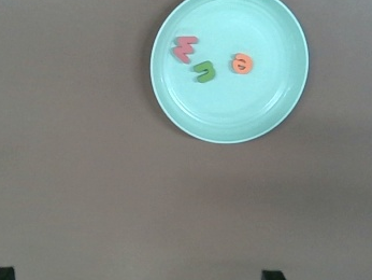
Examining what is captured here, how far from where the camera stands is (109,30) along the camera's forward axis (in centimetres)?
52.2

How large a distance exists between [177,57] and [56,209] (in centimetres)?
27.7

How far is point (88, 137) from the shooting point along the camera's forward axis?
56.4 centimetres

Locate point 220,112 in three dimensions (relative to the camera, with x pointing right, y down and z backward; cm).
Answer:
(4.5, -3.7, -55.8)

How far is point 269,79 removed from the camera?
0.55m

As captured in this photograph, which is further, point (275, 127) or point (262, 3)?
point (275, 127)

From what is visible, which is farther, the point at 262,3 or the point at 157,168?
the point at 157,168

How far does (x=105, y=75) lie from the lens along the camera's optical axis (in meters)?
0.54

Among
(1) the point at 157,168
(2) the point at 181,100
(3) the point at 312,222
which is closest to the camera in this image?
(2) the point at 181,100

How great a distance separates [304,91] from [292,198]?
157mm

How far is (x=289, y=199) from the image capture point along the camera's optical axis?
24.00 inches

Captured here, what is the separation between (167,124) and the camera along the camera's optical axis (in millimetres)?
565

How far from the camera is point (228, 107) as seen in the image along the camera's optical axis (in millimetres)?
558

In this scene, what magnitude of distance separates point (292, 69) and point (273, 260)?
0.29 meters

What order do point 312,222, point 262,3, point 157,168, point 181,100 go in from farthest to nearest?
point 312,222, point 157,168, point 181,100, point 262,3

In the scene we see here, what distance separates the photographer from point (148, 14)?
520mm

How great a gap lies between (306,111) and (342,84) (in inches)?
2.29

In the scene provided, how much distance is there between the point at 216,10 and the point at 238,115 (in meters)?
0.14

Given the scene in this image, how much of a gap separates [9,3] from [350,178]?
519mm

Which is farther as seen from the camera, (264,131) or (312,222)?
(312,222)

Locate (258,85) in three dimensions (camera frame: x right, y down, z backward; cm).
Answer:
(9.5, -7.2, -55.1)

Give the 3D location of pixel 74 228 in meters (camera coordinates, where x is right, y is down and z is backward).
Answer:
(-0.162, 0.129, -0.604)

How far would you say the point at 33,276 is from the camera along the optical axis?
2.050 feet
